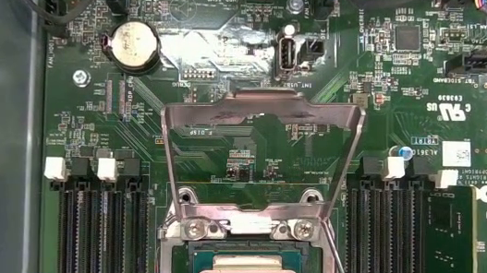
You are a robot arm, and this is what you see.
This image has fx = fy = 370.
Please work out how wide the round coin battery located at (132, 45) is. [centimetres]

Somewhere near 2.5 centimetres.

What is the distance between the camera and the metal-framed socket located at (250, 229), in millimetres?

156 millimetres, roughly.

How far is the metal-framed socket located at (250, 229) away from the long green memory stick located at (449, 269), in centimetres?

Roughly 7.9 centimetres.

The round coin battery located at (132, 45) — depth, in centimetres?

Somewhere near 15.7 centimetres.

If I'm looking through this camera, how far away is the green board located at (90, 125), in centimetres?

The depth is 16.1 centimetres.

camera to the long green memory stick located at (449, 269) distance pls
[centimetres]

14.1 centimetres.

